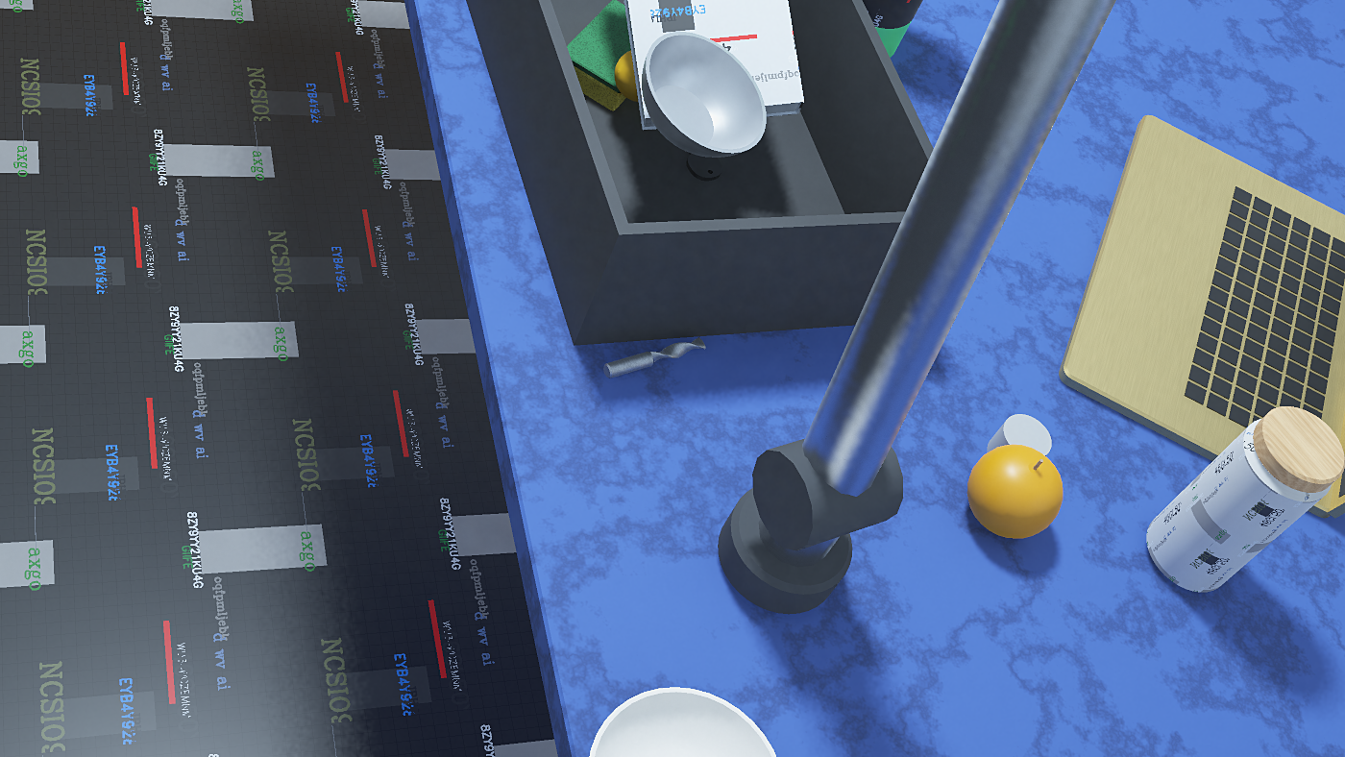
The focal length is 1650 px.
In camera coordinates, the jar at column 1245, row 499 has a depth of 43 inches.
From the viewpoint of this photo, the bowl at column 701, row 96 is 47 inches away.
Depth-wise, of the spot at column 560, row 625 and the spot at column 1127, row 385, the nearer is the spot at column 560, row 625.
Looking through the camera, the spot at column 774, row 251 is about 44 inches away.
